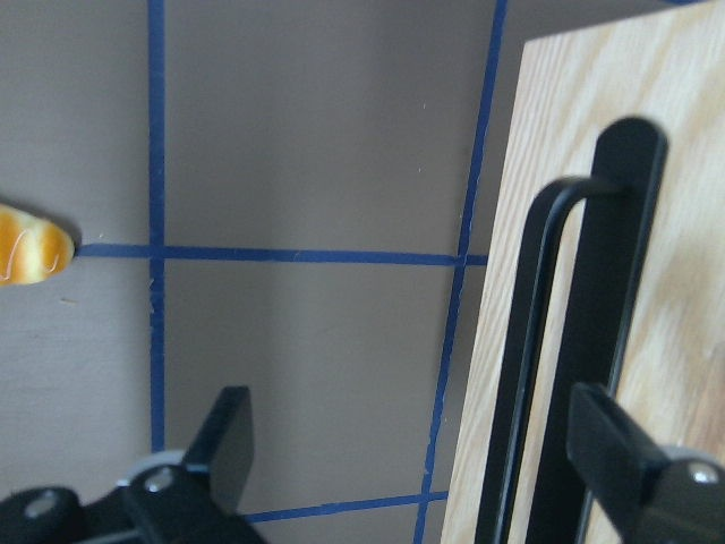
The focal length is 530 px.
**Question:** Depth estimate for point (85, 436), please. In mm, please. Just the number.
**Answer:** 398

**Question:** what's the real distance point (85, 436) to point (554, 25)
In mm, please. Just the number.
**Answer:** 479

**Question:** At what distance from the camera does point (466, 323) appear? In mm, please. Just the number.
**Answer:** 469

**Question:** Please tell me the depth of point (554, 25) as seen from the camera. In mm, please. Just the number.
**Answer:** 415

